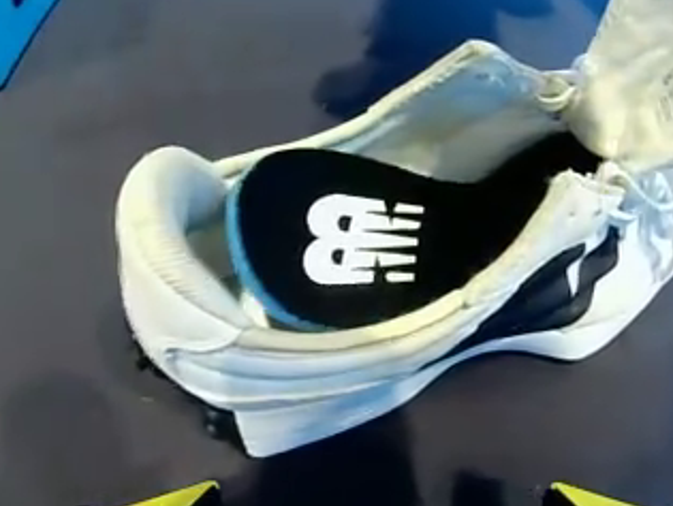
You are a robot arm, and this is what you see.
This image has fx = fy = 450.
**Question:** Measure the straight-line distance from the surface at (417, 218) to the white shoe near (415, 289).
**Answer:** ~1.0 in

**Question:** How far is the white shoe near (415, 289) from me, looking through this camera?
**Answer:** ~5.1 in

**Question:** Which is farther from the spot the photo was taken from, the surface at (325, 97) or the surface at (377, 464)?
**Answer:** the surface at (325, 97)

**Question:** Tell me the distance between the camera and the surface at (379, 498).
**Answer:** ~6.5 in

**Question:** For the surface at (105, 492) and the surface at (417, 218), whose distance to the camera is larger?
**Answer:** the surface at (105, 492)

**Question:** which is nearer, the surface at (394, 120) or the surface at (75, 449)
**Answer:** the surface at (394, 120)

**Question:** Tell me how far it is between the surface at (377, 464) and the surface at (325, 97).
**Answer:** ~8.6 in

